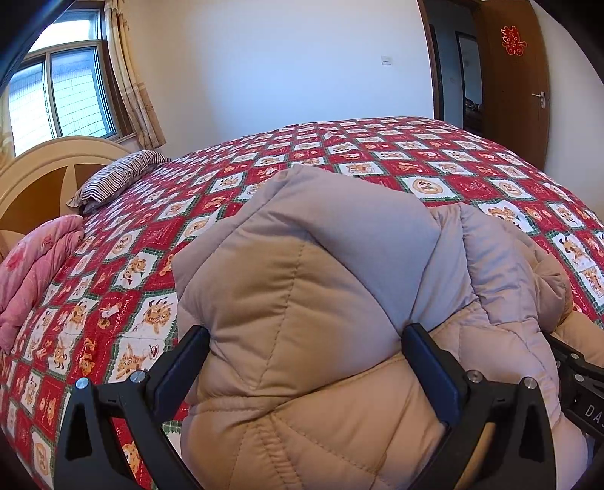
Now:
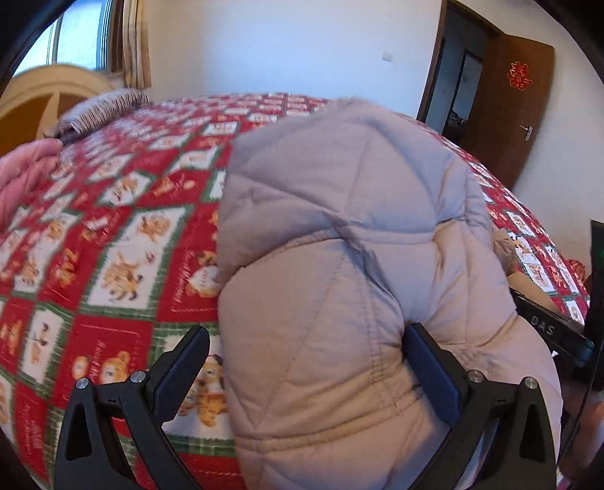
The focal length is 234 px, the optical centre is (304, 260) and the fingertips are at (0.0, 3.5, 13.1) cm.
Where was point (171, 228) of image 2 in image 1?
[171, 317]
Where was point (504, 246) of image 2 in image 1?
[555, 285]
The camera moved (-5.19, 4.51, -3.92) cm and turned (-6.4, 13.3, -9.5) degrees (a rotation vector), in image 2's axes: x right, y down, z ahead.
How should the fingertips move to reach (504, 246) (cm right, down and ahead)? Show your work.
Same point in image 1: (555, 285)
Lens distortion: too large to triangulate
Estimated depth ≈ 15.4 cm
Right of the camera ≈ 18.3 cm
Down from the camera ≈ -1.3 cm
Offset = (right, down, depth) − fingertips = (18.3, -1.3, 15.4) − (0.0, 3.5, 13.1) = (18.3, -4.8, 2.3) cm
Between the fingers? no
